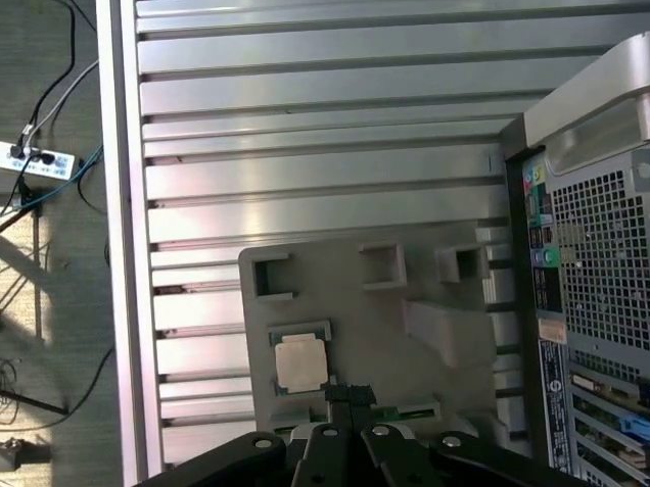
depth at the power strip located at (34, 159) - 115.1 centimetres
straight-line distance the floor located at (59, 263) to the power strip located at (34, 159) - 30.7 centimetres
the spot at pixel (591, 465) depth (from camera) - 32.5 centimetres
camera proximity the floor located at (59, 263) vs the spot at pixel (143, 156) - the spot at pixel (143, 156)
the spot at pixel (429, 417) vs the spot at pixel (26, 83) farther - the spot at pixel (26, 83)
